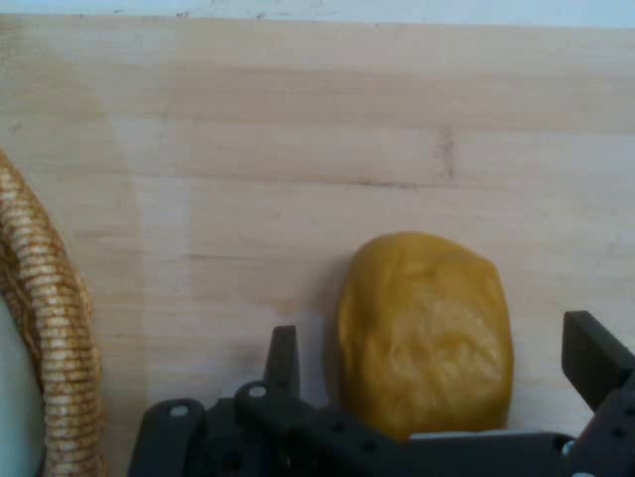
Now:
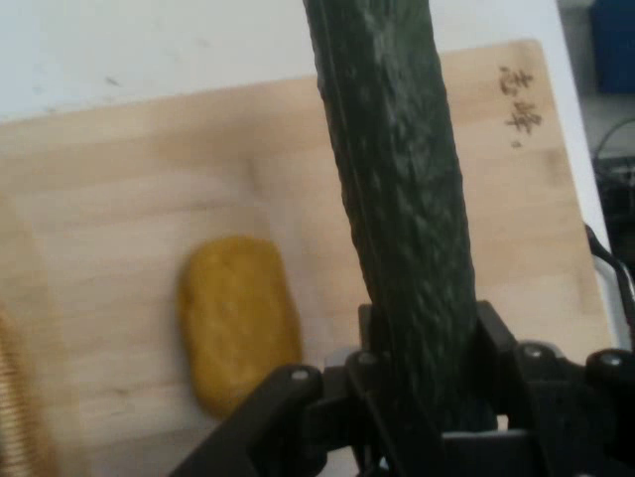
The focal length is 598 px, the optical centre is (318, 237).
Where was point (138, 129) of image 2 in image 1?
[302, 61]
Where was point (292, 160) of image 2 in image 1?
[506, 141]
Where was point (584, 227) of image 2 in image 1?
out of view
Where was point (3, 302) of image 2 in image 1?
[80, 257]
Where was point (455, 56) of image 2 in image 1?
out of view
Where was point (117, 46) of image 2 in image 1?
out of view
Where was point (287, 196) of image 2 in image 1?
[491, 189]
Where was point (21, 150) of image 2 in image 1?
[143, 60]
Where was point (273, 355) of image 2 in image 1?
hidden
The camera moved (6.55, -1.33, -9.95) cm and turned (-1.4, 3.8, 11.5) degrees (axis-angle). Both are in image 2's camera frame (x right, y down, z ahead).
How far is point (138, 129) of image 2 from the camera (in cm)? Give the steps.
Match in image 1: (302, 61)
Lens distortion: small
Corrected for the turn = (302, 61) rotated by (1.4, -3.8, -11.5) degrees = (225, 55)
Parallax in x = 225 - 138 = 87 px
Pixels from centre = 225 - 318 = -93 px
Depth = (focal length * move right - pixels from centre * move ahead) / parallax = (598 * 6.55 - (-93) * (-9.95)) / 87 = (3916.9 - 925.35) / 87 = 2991.55 / 87 = 34.4 cm
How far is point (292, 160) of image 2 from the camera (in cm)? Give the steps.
Match in image 1: (506, 141)
Lens distortion: small
Corrected for the turn = (506, 141) rotated by (1.4, -3.8, -11.5) degrees = (440, 97)
Parallax in x = 440 - 292 = 148 px
Pixels from centre = 440 - 318 = 122 px
Depth = (focal length * move right - pixels from centre * move ahead) / parallax = (598 * 6.55 - 122 * (-9.95)) / 148 = (3916.9 - (-1213.9)) / 148 = 5130.8 / 148 = 34.7 cm
